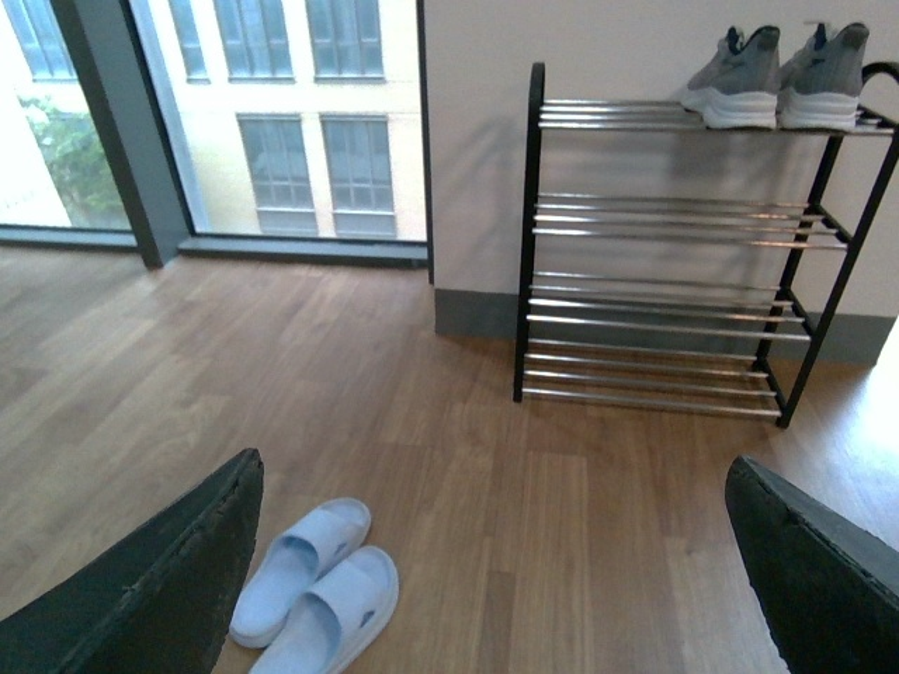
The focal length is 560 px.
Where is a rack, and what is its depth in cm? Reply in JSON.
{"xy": [587, 368], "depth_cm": 113.7}
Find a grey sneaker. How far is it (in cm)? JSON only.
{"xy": [735, 90], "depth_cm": 68.5}
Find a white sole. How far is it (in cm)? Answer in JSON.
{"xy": [816, 111], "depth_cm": 66.6}
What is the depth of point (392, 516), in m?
0.82
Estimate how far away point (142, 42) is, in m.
1.50
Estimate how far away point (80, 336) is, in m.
1.23
